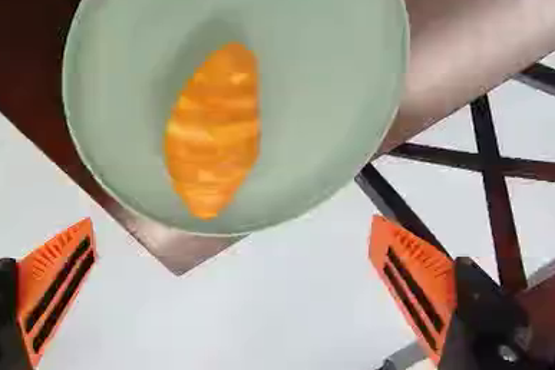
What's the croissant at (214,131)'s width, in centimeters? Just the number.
6.5

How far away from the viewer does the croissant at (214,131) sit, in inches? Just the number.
9.1

